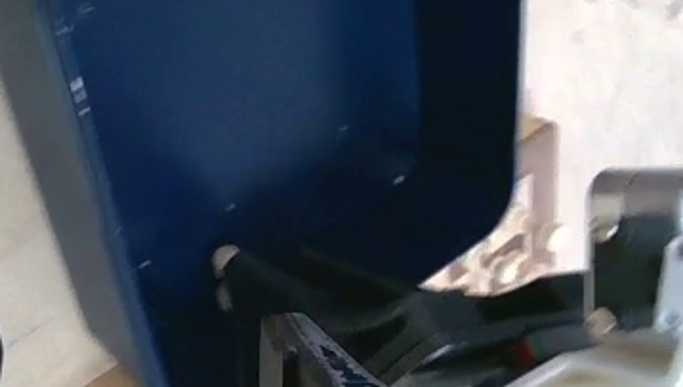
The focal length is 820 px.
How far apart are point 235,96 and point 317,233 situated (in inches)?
3.45

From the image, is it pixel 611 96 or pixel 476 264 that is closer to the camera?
pixel 476 264

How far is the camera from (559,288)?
239 mm

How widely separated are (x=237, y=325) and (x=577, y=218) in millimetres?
313

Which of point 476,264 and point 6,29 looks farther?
point 476,264

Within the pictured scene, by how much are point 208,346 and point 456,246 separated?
113 mm

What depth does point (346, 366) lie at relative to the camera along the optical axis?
0.381 ft

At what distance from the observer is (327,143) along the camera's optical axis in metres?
0.364

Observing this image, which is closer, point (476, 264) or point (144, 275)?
point (144, 275)

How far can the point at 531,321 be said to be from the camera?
22.2 cm

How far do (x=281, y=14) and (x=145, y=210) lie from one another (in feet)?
0.303

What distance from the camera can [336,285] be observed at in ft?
1.011

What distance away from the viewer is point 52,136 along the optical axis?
0.230 meters

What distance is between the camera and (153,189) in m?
0.308

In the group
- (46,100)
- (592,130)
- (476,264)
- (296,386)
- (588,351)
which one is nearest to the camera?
(296,386)

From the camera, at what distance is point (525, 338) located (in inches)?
8.54

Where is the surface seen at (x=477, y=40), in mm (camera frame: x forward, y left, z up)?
(347, -53, 62)

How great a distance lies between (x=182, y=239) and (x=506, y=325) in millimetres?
151

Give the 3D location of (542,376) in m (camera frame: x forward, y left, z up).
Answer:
(0.205, -0.046, -0.043)

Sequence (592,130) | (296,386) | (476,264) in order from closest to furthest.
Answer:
(296,386) → (476,264) → (592,130)

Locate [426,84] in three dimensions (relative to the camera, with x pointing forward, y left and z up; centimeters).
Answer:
(38.4, -3.6, 4.9)

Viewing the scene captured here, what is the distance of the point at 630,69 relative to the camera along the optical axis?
20.66 inches

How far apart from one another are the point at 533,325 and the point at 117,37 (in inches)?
6.32
